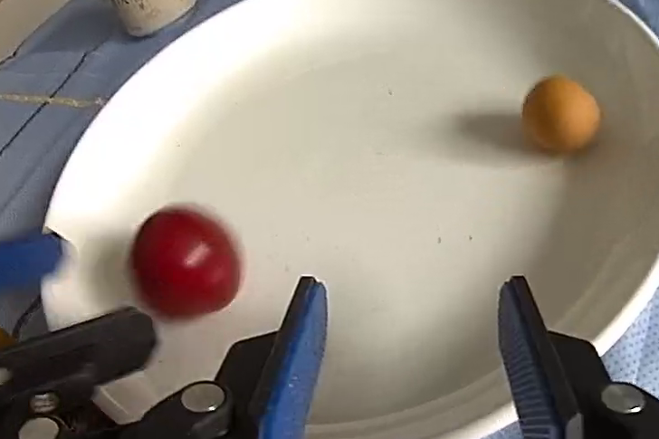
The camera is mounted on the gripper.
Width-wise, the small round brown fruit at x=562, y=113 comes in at 2.9 cm.
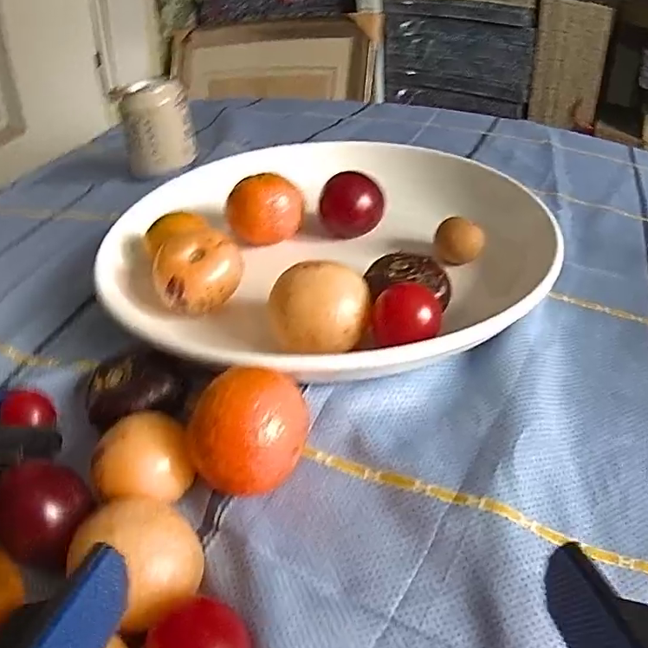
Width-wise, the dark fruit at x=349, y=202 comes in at 3.9 cm.
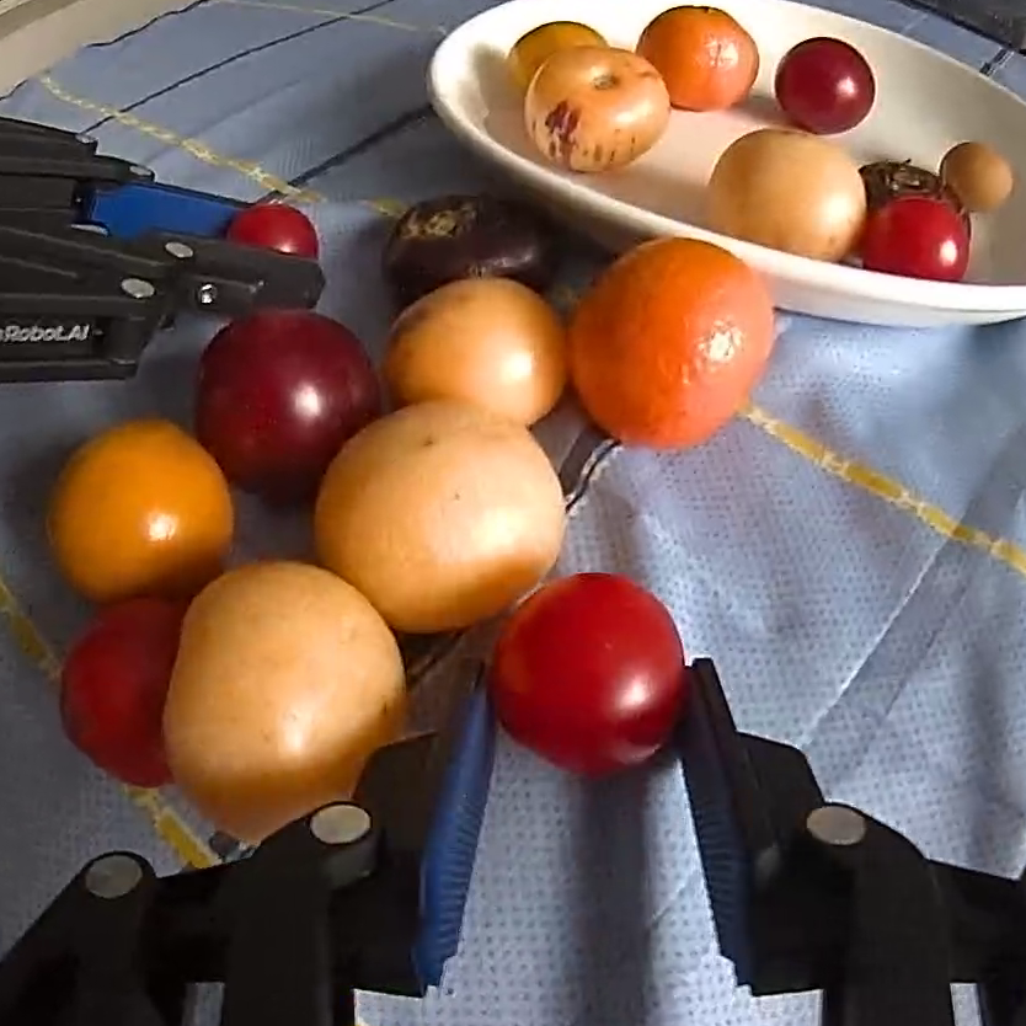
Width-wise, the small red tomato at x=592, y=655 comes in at 2.9 cm.
